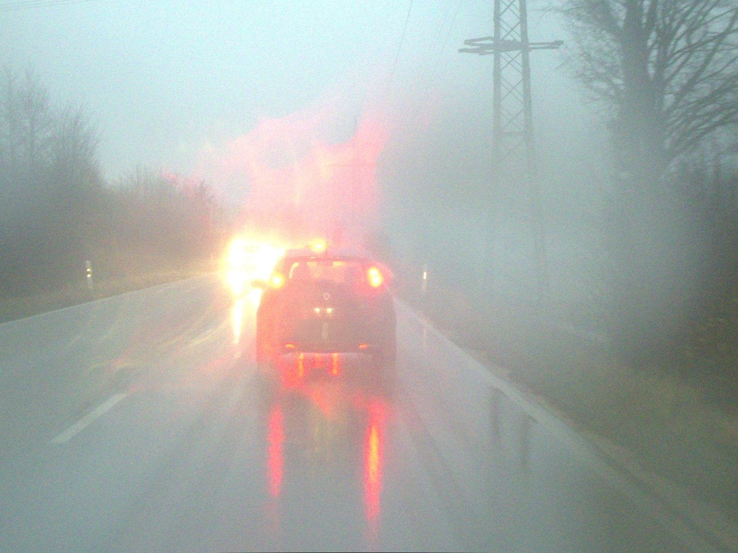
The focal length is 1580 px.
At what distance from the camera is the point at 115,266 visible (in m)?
44.8

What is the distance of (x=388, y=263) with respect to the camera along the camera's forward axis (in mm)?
17843

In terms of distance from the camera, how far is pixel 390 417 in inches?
690

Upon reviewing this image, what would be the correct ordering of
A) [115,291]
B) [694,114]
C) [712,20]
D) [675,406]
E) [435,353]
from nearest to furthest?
1. [675,406]
2. [435,353]
3. [712,20]
4. [694,114]
5. [115,291]

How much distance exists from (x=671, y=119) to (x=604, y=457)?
15393mm

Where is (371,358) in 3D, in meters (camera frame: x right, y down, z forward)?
(0.02, 0.90, 17.60)

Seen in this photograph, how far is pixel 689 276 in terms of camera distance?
2114cm

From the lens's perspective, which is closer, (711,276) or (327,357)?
(327,357)

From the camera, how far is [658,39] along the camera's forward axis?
25871 millimetres

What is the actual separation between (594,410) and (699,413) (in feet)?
3.10

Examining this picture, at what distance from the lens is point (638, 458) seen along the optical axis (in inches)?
447

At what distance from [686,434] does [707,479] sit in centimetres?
179

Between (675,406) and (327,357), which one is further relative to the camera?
(327,357)

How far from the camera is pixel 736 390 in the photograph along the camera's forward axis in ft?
58.1

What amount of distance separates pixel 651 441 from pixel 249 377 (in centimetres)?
632

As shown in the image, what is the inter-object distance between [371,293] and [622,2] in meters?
9.73

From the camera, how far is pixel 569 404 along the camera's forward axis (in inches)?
596

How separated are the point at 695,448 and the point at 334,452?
23.7ft

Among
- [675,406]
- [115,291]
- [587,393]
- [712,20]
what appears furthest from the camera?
[115,291]

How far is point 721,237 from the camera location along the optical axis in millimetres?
19068

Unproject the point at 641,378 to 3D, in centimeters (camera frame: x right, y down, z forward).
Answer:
(290, 108, 1689)

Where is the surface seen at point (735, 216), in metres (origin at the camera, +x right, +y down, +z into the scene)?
(4.53, -0.74, 19.60)

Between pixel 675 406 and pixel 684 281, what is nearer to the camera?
pixel 675 406
